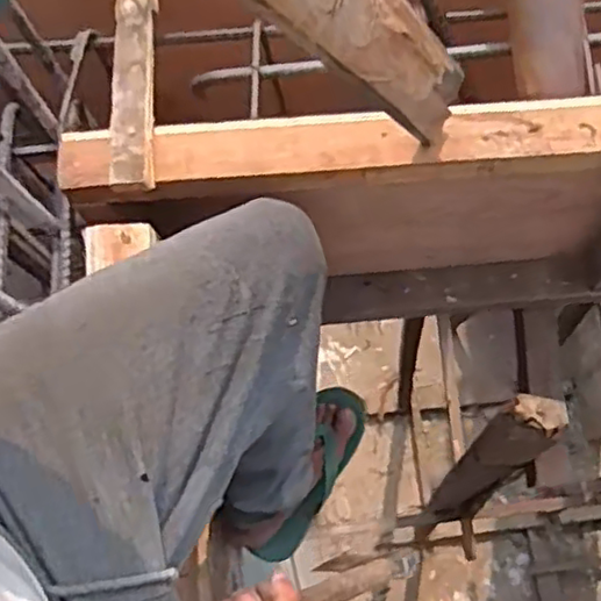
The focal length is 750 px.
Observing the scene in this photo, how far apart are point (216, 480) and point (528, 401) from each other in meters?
0.33

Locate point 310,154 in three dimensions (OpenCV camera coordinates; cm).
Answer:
(1.2, -13.4, 70.3)

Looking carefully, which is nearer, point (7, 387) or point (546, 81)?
point (7, 387)

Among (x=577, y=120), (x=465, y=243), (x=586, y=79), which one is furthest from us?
(x=465, y=243)

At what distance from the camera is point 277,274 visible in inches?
24.14

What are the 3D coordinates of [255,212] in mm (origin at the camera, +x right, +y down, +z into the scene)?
(-36, -73, 644)

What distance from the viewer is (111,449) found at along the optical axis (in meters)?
0.55

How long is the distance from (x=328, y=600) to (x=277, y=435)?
22.1 centimetres

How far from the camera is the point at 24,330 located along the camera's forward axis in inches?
22.64

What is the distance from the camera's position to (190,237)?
0.63m

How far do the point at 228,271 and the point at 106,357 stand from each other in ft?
0.37

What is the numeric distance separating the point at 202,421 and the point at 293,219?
0.607ft

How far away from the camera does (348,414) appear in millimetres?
1020

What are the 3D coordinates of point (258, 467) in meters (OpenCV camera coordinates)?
(-0.044, 0.183, 0.820)

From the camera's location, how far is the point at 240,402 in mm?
607

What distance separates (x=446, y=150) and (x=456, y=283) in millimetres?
359

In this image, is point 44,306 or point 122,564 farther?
point 44,306

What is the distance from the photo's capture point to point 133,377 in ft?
1.85

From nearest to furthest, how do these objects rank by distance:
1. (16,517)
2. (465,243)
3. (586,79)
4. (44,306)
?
(16,517), (44,306), (586,79), (465,243)

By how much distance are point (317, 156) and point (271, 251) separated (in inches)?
5.14

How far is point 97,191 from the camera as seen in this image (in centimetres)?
72.2

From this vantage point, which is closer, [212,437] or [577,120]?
[212,437]

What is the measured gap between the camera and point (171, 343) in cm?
57.2
